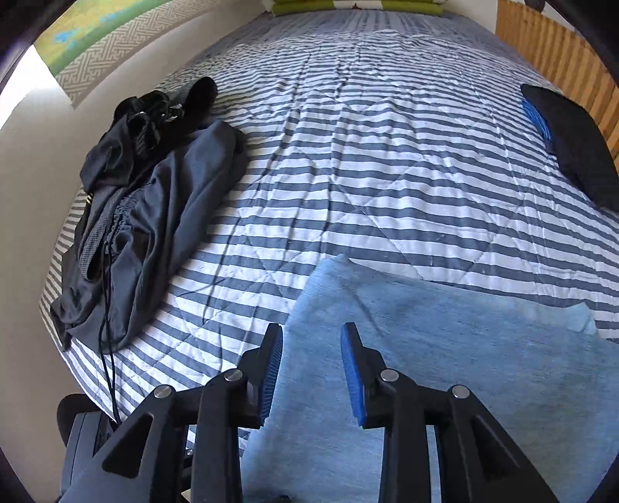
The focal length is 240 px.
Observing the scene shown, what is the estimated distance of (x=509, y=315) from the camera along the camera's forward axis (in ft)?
0.45

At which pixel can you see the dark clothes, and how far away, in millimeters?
(147, 217), 221 millimeters

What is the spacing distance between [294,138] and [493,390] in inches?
12.38

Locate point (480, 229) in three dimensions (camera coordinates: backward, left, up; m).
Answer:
(-0.170, -0.149, 0.034)

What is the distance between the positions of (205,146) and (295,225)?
0.15 metres

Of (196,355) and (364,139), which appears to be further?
(364,139)

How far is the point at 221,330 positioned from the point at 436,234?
197mm

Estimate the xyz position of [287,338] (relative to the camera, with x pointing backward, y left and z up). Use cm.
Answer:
(-16.8, 1.6, -5.1)

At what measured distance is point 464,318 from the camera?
148mm

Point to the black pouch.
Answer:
(573, 147)

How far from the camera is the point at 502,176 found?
17.7 centimetres

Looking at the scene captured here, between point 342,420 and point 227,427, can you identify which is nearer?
point 227,427

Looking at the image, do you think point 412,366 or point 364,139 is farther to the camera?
point 364,139

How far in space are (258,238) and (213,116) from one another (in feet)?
0.87

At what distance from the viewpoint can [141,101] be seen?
243 millimetres

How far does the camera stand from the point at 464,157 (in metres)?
0.20

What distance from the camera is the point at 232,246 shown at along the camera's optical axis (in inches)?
8.46

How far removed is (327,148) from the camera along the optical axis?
23.5cm

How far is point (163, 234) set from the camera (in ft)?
0.71
